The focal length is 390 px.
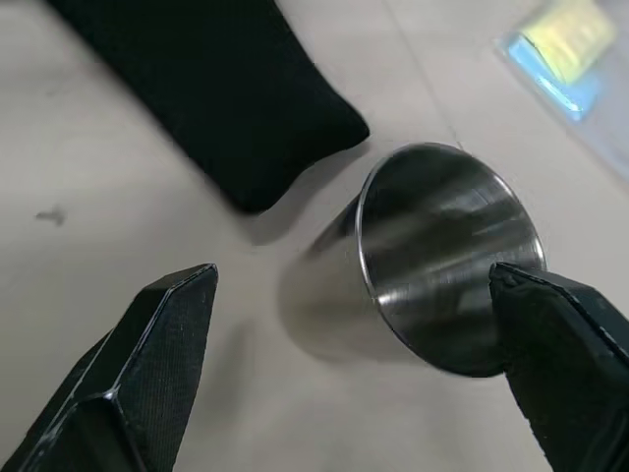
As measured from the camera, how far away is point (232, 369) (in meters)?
0.138

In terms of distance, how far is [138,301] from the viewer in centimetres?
7.1

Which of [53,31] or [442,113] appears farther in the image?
[442,113]

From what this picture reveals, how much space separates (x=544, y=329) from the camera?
0.241ft

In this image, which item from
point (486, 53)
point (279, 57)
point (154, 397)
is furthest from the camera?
point (486, 53)

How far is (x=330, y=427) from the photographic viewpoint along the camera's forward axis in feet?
0.455

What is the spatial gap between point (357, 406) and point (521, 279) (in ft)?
0.280

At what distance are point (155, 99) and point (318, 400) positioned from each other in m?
0.140

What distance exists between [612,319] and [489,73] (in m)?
0.284

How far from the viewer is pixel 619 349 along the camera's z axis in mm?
59

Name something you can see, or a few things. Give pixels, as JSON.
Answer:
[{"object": "upright metal cup", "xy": [432, 285]}]

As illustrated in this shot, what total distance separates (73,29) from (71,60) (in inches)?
0.64

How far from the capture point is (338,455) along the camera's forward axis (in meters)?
0.133

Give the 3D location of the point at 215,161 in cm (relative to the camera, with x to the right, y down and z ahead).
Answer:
(-4.1, -3.3, 16.5)

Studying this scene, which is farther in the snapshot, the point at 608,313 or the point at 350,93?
the point at 350,93

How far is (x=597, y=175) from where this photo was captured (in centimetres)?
31.0

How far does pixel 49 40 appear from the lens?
15.4cm

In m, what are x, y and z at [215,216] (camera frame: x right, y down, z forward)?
(-0.039, -0.009, 0.160)
